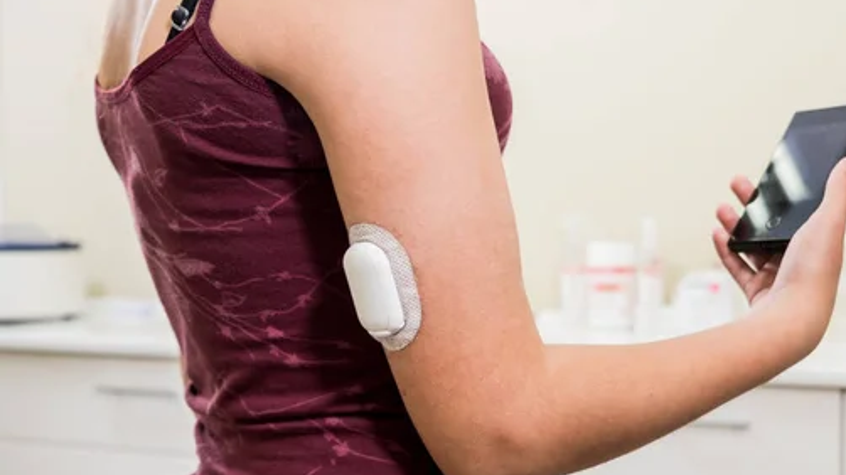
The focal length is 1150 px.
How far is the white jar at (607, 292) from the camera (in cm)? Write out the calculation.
Opposite edges: (611, 240), (610, 332)
Actual size ≈ 14.9 cm
Apparent size = √((611 - 610)² + (332 - 240)²) = 92 px
Depth = focal length × actual size / apparent size = 1150 × 14.9 / 92 = 186.2 cm
